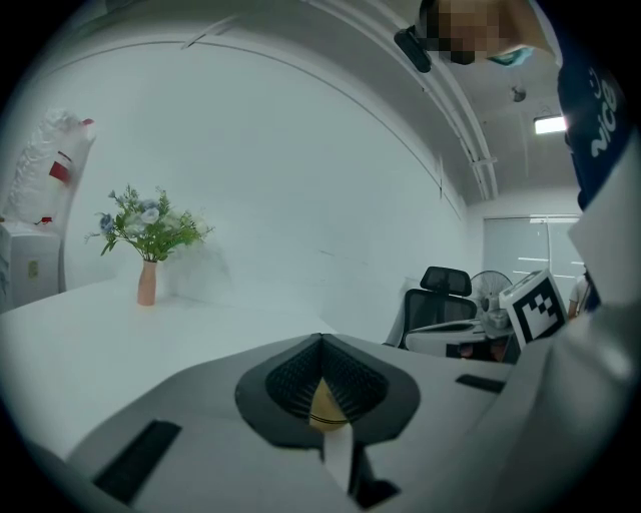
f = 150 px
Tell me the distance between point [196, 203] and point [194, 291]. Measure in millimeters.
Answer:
Roughly 327 mm
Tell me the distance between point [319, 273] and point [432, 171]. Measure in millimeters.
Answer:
Roughly 1731 mm
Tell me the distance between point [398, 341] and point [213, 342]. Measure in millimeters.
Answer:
Roughly 1167 mm
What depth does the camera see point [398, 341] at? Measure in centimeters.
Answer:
Roughly 97.6 cm
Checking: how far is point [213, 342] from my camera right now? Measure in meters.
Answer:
Roughly 0.292 m
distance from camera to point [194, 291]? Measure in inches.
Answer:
Roughly 18.3 in
